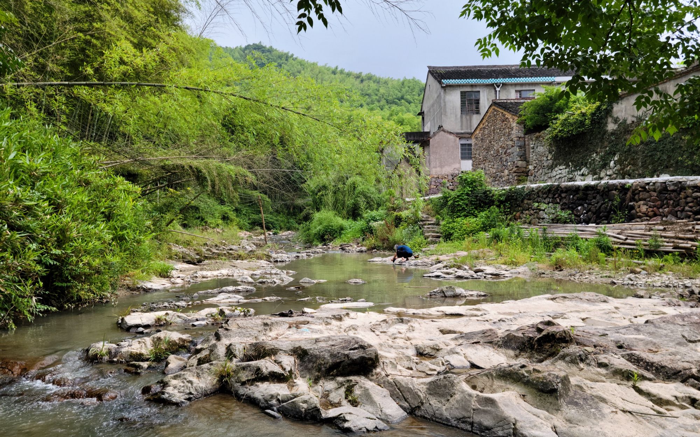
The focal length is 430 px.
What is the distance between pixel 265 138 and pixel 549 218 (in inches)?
386

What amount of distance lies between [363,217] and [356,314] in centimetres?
1809

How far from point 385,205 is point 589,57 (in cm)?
2042

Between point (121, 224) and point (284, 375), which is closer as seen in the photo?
point (284, 375)

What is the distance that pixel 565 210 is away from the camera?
43.1 feet

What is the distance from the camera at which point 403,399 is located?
10.5 feet

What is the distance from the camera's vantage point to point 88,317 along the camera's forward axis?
6203 millimetres

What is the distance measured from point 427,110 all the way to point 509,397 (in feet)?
108

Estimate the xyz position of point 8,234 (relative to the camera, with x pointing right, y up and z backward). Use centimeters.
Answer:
(-361, -16, -451)

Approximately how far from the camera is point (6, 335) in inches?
203

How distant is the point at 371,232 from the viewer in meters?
20.8

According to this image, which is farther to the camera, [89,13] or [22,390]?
[89,13]

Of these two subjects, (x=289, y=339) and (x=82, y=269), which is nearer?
(x=289, y=339)

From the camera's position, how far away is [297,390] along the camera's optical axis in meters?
3.32

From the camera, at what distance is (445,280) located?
9.87m

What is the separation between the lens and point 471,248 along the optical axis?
44.6ft

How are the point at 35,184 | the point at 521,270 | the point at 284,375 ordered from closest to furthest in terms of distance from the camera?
the point at 284,375 → the point at 35,184 → the point at 521,270

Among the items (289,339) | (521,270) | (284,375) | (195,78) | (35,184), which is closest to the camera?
(284,375)

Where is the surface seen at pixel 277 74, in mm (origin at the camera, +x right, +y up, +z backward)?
(-1130, 2236, -6641)

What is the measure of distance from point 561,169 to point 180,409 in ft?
53.9

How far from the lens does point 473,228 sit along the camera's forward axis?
50.9 ft

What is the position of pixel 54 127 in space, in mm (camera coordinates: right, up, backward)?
(-4346, 1341, -6273)

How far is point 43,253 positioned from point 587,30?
6172 millimetres
